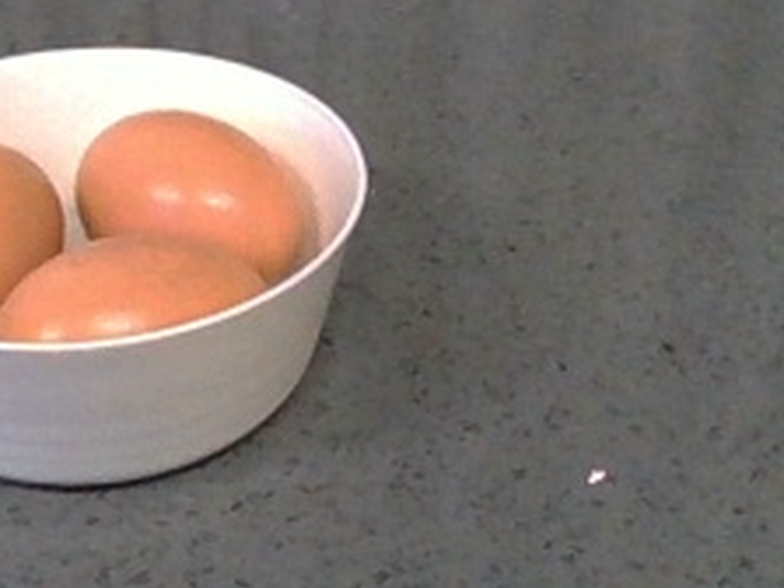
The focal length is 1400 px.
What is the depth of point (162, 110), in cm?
32.0
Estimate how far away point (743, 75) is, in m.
0.43
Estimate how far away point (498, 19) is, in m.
0.47
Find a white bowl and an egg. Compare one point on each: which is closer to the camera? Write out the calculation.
White bowl: at (71, 414), depth ≈ 25.2 cm
Egg: at (166, 169), depth ≈ 30.1 cm
Depths: 25.2 < 30.1
Answer: white bowl
